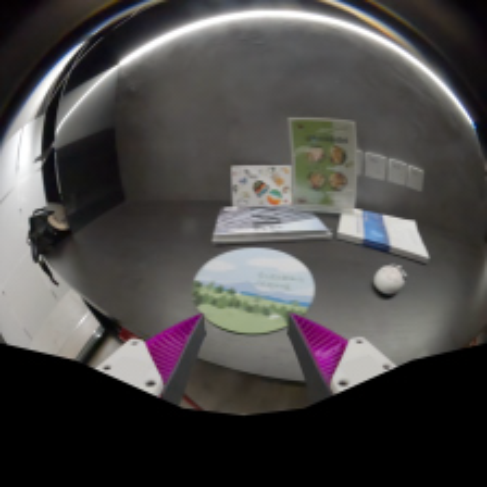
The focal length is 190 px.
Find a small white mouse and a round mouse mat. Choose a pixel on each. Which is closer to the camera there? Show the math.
Small white mouse: pixel (390, 279), depth ≈ 26.6 cm
Round mouse mat: pixel (255, 290), depth ≈ 32.1 cm
Comparison: 26.6 < 32.1
Closer to the camera: small white mouse
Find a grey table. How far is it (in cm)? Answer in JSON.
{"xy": [131, 251], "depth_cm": 46.0}
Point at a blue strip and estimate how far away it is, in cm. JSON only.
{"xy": [383, 231], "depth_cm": 44.0}
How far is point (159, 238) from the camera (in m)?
0.518
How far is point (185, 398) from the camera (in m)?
0.630
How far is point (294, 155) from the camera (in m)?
0.537
